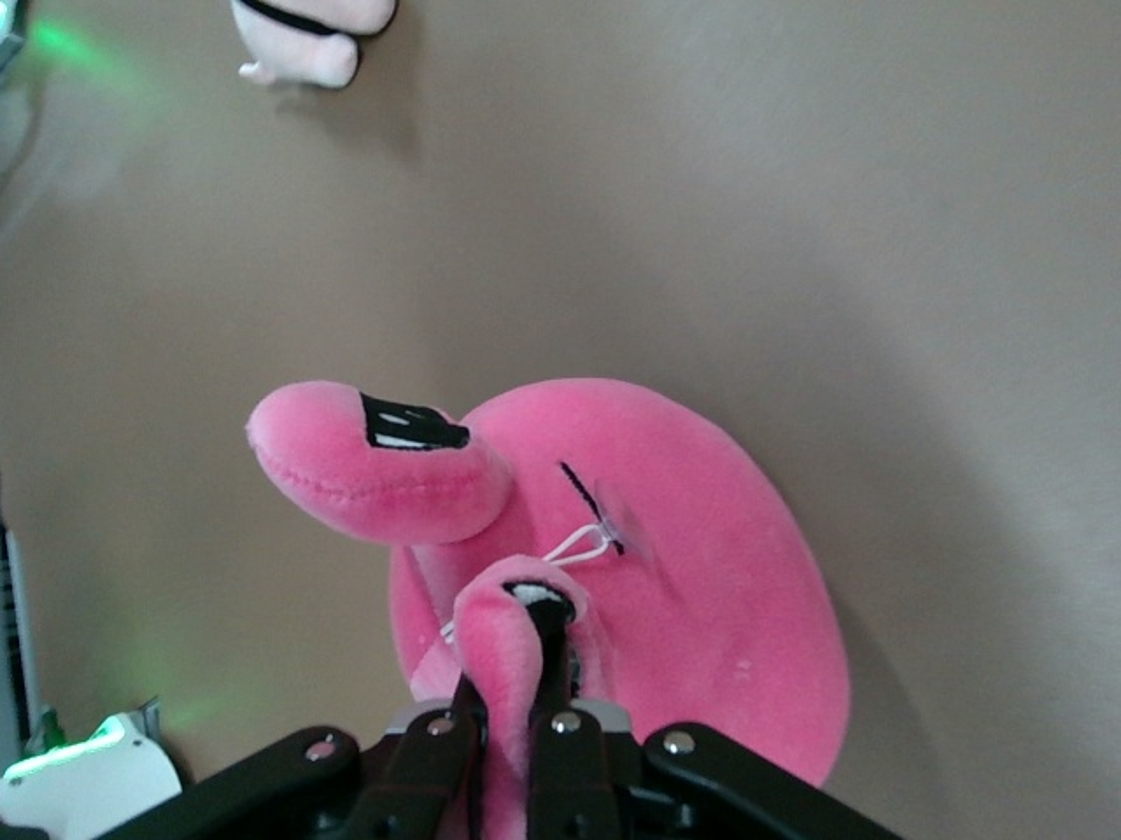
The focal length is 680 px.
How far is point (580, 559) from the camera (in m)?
0.180
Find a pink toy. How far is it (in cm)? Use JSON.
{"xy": [592, 490], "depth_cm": 19.3}
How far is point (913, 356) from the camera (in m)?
0.307
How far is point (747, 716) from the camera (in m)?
0.166
